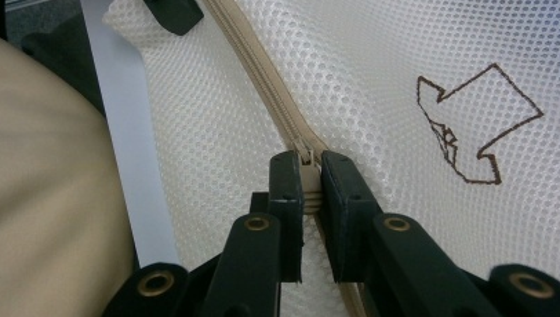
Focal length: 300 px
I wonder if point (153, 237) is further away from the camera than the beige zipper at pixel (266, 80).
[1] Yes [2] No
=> 1
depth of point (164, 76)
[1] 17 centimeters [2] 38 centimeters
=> 1
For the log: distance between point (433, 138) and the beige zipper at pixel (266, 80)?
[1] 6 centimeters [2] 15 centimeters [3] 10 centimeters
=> 3
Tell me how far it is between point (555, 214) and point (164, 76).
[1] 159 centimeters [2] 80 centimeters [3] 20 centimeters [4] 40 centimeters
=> 3
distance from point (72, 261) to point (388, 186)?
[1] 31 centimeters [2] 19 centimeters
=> 2
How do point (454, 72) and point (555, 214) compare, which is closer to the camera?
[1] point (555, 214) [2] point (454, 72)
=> 1
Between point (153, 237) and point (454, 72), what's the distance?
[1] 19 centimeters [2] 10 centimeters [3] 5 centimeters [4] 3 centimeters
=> 1
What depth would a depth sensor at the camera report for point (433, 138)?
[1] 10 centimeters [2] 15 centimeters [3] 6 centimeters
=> 2
